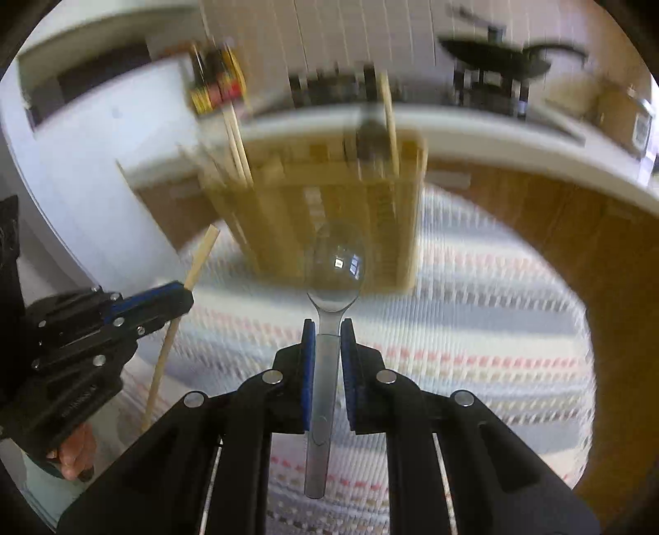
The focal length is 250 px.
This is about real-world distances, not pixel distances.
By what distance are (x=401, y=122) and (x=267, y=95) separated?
531 millimetres

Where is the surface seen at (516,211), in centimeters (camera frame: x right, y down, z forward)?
(34.0, -10.1, 35.7)

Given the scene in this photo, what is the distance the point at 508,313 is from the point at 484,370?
0.07 metres

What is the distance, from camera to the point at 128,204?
1.557 ft

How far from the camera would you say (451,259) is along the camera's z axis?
25.1 cm

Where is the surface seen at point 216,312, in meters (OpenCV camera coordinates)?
(-0.128, 0.051, 0.268)

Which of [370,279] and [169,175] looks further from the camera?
[169,175]

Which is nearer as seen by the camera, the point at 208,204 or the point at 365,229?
the point at 365,229

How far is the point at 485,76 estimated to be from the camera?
1.300 ft

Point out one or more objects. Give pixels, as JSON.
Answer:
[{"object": "polished stainless-steel spoon", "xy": [337, 267]}]

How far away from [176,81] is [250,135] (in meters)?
0.52

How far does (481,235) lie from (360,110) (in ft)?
0.77

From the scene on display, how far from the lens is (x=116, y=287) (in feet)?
1.51

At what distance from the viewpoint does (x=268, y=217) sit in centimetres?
20.1

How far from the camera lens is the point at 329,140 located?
20.5cm

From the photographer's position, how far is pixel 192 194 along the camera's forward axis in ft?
1.60

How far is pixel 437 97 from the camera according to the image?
1.136 feet

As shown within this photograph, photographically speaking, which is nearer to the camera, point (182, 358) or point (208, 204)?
point (182, 358)
